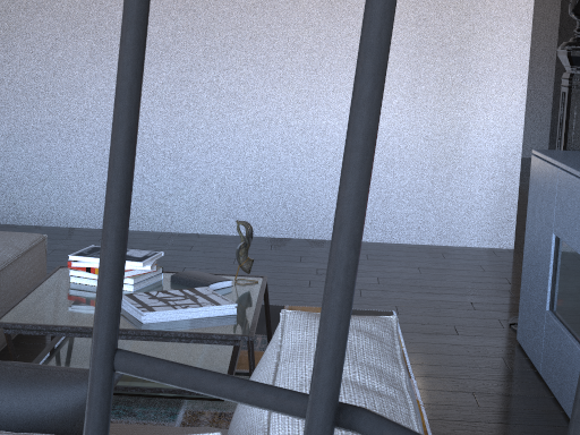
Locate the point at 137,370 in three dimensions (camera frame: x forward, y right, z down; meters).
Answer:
(0.45, -0.07, 0.07)

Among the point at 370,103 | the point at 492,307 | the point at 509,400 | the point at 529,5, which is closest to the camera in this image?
the point at 370,103

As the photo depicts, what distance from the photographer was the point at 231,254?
5912 millimetres

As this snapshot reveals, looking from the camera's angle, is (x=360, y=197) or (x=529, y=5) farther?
(x=529, y=5)

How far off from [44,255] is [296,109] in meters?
2.36

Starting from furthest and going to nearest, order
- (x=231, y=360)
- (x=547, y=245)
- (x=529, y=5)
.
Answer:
(x=529, y=5) → (x=547, y=245) → (x=231, y=360)

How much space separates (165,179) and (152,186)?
99 millimetres

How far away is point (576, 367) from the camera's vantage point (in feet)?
11.1

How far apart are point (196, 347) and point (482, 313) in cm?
187

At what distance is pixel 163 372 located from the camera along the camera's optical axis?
446mm

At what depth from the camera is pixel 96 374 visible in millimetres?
457

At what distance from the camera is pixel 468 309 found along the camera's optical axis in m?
4.88

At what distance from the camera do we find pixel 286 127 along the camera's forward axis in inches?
251

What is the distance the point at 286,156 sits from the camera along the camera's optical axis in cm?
640

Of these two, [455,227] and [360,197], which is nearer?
[360,197]

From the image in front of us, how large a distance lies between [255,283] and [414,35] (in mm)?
3208

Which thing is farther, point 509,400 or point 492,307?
point 492,307

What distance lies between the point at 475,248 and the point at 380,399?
484 centimetres

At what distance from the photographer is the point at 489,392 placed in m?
3.71

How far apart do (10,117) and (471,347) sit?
3.55 meters

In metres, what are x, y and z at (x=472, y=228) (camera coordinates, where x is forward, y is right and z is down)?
(6.44, 1.17, 0.07)

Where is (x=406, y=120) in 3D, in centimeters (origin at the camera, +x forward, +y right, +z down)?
(634, 73, -61)

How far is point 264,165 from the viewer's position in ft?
21.0
